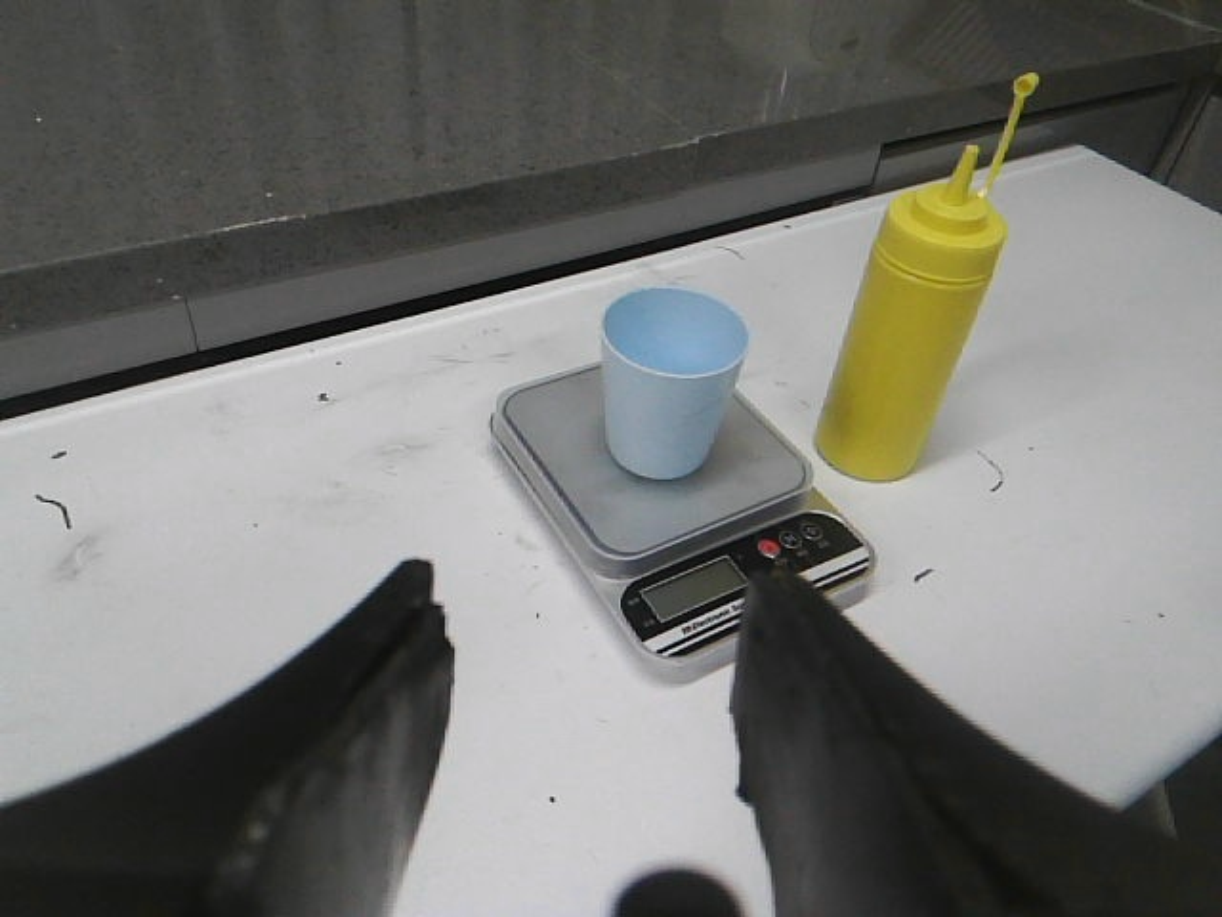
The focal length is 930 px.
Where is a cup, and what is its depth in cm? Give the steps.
Position in the image: (673, 342)
Edges: (674, 289), (674, 478)
Span in pixels = 478 - 289 = 189 px
Physical span ≈ 10.0 cm
Depth = focal length × physical span / span in pixels = 930 × 10.0 / 189 = 49.2 cm
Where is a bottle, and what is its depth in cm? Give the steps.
Position in the image: (936, 253)
Edges: (872, 246), (984, 291)
Span in pixels = √((984 - 872)² + (291 - 246)²) = 121 px
Physical span ≈ 6.1 cm
Depth = focal length × physical span / span in pixels = 930 × 6.1 / 121 = 46.9 cm
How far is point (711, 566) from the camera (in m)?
0.481
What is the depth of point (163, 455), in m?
0.545
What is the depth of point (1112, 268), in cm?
79.2
